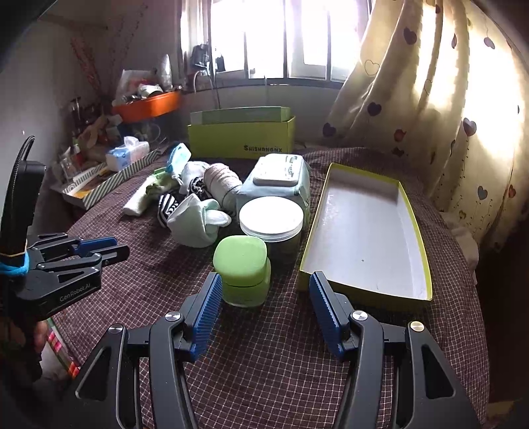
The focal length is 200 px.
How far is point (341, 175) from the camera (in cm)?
38.0
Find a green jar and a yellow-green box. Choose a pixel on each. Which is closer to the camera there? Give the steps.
Green jar: at (241, 262), depth: about 17.2 cm
Yellow-green box: at (252, 140), depth: about 46.1 cm
Depths: 17.2 < 46.1
Answer: green jar
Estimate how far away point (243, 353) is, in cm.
16.0
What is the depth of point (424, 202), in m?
0.34
